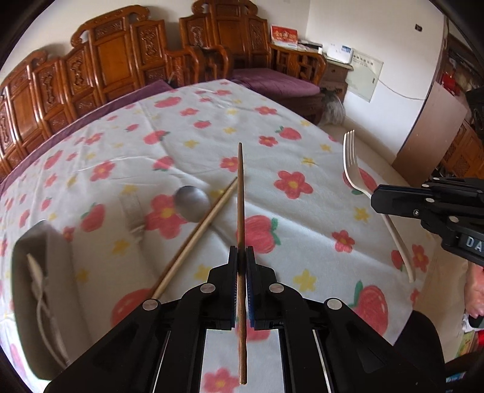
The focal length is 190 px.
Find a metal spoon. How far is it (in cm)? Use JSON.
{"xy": [192, 202], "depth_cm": 22.1}
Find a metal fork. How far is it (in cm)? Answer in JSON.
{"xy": [350, 161], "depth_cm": 12.5}
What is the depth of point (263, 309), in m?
0.071
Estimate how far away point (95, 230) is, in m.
0.199
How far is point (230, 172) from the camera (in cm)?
27.1
